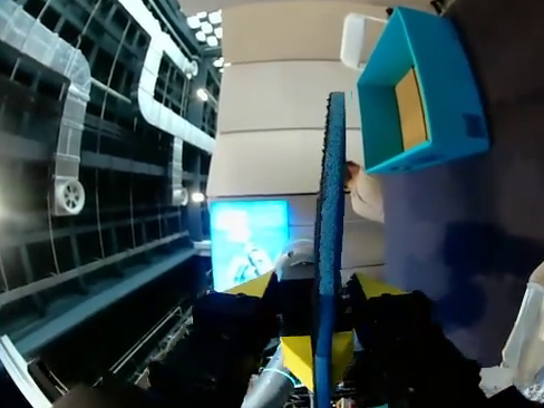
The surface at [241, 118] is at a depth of seven feet.
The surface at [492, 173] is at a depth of one foot.
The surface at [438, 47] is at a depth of one foot.
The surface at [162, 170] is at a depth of eighteen feet.
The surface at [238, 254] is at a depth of six feet.
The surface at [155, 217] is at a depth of eighteen feet.
